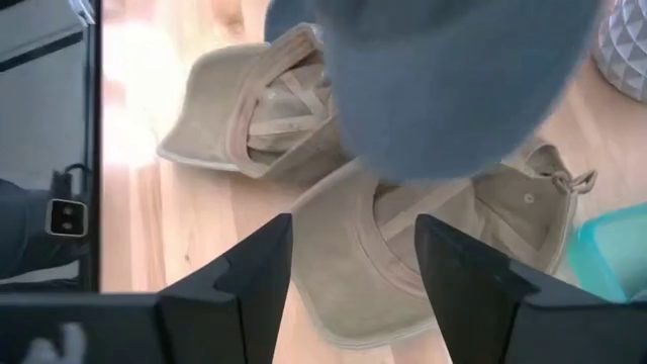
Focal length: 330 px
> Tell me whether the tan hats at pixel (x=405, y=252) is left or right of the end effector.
Right
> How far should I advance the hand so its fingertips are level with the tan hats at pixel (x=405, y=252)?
Roughly 16.4 centimeters
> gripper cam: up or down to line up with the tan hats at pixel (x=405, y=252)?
Down
